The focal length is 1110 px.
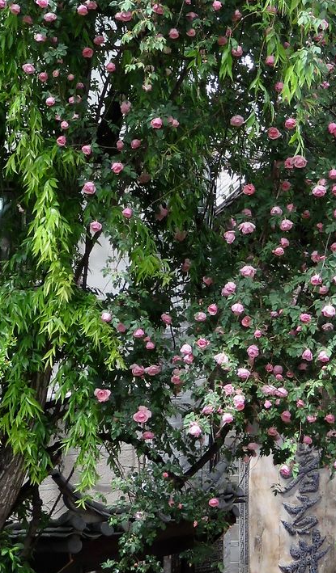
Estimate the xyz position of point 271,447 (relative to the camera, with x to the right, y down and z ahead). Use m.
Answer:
(0.75, 1.17, 8.06)

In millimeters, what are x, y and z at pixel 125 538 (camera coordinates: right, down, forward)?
(-307, 1881, 8419)

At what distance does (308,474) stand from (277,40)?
6.35 metres

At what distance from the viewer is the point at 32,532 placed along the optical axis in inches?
361

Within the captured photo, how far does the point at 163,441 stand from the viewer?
851cm

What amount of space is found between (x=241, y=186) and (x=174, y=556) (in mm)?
4234

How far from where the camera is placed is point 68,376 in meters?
8.12

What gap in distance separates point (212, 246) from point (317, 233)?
1175 millimetres

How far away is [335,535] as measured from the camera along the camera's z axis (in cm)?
1265

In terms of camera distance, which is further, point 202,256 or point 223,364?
point 202,256

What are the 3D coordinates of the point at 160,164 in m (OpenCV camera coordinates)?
(-0.05, -0.87, 7.91)

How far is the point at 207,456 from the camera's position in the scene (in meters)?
8.69

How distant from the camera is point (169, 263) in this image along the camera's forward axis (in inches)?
346

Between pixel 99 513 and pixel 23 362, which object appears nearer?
pixel 23 362

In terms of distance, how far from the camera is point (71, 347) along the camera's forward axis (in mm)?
8101

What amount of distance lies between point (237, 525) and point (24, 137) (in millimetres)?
6133

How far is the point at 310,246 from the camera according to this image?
26.1ft

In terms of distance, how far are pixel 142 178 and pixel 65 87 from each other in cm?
85

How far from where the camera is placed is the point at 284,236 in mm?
8005

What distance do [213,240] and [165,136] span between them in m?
1.17
